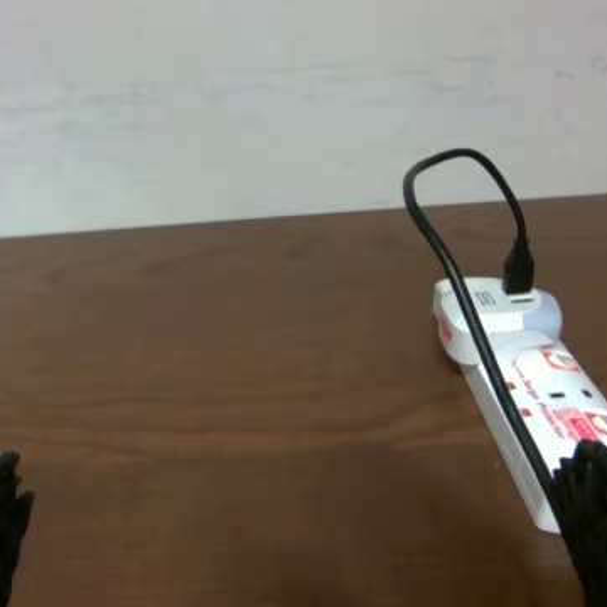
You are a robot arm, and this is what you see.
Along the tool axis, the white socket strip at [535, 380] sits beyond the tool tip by 19.9 cm.
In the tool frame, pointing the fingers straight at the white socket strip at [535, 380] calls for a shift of 14.9 cm to the right and 10.3 cm down.
